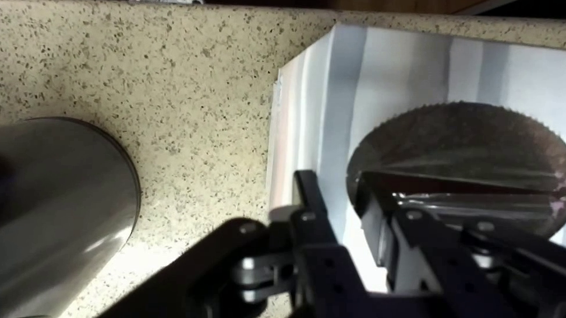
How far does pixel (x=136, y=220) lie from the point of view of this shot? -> Roughly 41.2cm from the viewpoint.
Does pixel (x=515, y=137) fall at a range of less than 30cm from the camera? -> Yes
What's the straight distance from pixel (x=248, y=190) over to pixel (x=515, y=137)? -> I get 27.4cm.
